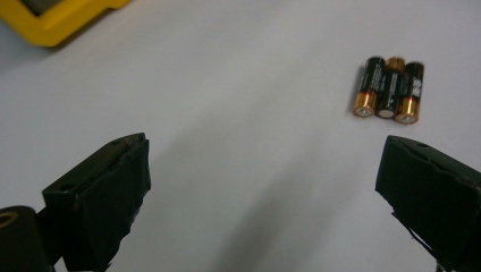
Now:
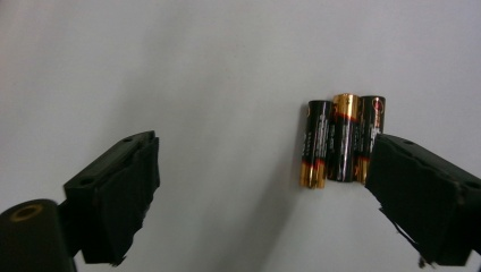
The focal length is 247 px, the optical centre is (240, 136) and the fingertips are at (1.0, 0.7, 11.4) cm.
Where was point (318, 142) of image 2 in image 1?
[373, 79]
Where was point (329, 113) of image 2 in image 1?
[383, 66]
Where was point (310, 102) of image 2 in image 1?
[369, 59]
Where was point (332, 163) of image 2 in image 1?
[383, 96]
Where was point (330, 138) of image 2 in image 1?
[382, 82]
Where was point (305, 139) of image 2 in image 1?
[363, 79]
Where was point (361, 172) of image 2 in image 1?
[405, 109]
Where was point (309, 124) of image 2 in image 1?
[367, 70]
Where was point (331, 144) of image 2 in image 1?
[382, 86]
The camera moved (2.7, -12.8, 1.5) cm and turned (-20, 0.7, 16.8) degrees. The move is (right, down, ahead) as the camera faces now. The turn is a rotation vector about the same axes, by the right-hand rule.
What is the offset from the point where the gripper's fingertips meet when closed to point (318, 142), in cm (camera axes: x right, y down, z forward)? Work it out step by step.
Match in image 1: (373, 79)
Lens distortion: small
Without the rotation = (373, 79) rotated by (20, -0.7, -16.8) degrees = (354, -68)
Disparity in y = -68 - 142 = -210 px
Pixels from centre = -68 - 136 = -204 px
Depth = (focal length × move down - pixels from centre × move ahead) / disparity = (247 × (-12.8) - (-204) × 1.5) / (-210) = (-3161.6 - (-306)) / (-210) = -2855.6 / (-210) = 13.6 cm
Right of the camera = (x - centre x) × depth / focal length = (318 - 240) × 13.6 / 247 = 4.3 cm
Down from the camera = (y - centre y) × depth / focal length = (142 - 136) × 13.6 / 247 = 0.3 cm
Offset = (right, down, depth) - fingertips = (4.3, 0.3, 13.6) - (1.0, 0.7, 11.4) = (3.3, -0.4, 2.2) cm
Between the fingers? no
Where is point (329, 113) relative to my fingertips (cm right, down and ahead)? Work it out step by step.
Match in image 1: (383, 66)
Lens distortion: small
Without the rotation = (383, 66) rotated by (20, -0.7, -16.8) degrees = (364, -91)
Disparity in y = -91 - 113 = -204 px
Pixels from centre = -91 - 136 = -227 px
Depth = (focal length × move down - pixels from centre × move ahead) / disparity = (247 × (-12.8) - (-227) × 1.5) / (-204) = (-3161.6 - (-340.5)) / (-204) = -2821.1 / (-204) = 13.8 cm
Right of the camera = (x - centre x) × depth / focal length = (329 - 240) × 13.8 / 247 = 5.0 cm
Down from the camera = (y - centre y) × depth / focal length = (113 - 136) × 13.8 / 247 = -1.3 cm
Offset = (right, down, depth) - fingertips = (5.0, -1.3, 13.8) - (1.0, 0.7, 11.4) = (4.0, -2.0, 2.4) cm
Between the fingers? no
